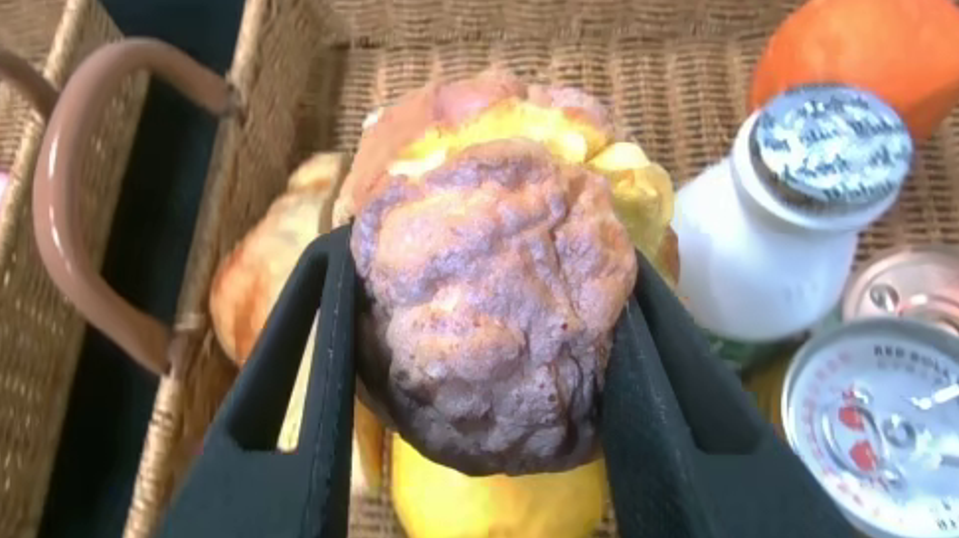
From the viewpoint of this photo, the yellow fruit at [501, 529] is 18.7 cm away.
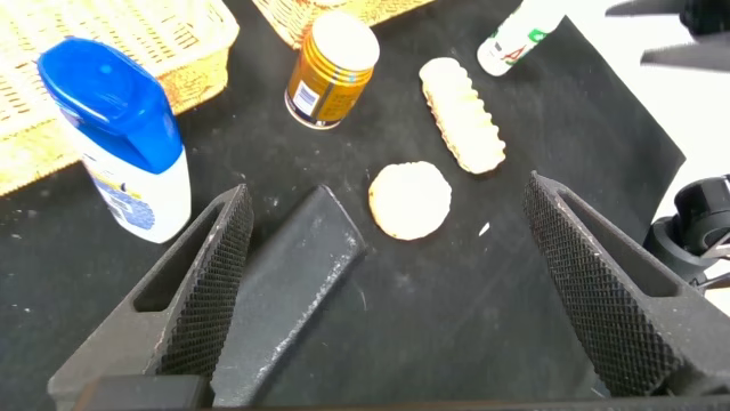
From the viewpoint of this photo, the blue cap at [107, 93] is 14.2 cm away.
